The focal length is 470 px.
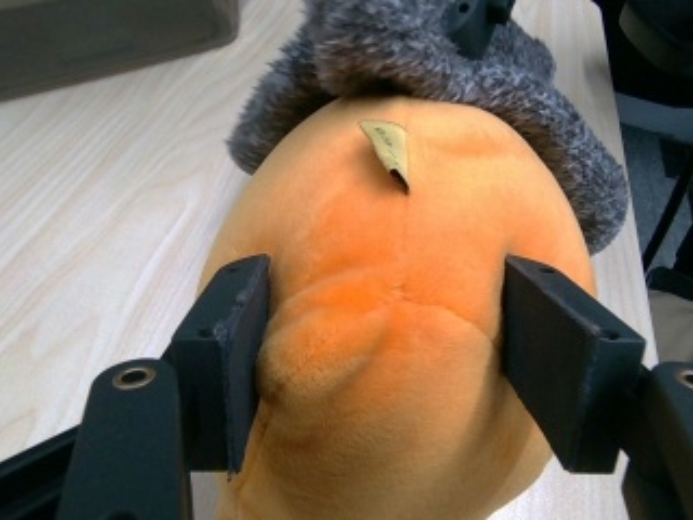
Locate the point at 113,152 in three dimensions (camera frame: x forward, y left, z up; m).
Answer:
(0.259, 0.130, 0.060)

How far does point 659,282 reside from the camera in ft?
1.37

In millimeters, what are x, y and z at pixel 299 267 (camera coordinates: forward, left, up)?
(89, 9, -1)

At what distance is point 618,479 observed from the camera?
0.17 metres

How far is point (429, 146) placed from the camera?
11.4 centimetres

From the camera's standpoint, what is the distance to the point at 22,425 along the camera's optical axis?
0.17 metres

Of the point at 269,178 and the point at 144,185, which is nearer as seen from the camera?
the point at 269,178

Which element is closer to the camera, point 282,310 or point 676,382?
point 676,382

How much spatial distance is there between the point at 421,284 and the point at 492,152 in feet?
0.17

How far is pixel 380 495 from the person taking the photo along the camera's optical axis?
80 mm

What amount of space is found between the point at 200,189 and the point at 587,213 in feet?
0.60

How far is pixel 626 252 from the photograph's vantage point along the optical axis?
23.6 cm

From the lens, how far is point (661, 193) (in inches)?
48.19

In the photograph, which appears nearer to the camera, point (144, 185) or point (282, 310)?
point (282, 310)

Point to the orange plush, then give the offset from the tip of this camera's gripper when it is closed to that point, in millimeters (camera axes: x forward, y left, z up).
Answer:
(393, 250), offset (-25, 0, 8)

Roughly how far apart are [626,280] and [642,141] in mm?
1379

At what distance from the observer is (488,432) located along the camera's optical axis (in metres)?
0.09

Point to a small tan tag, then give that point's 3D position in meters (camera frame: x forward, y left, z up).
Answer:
[386, 148], at (0.107, -0.009, 0.025)

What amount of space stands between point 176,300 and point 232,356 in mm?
146
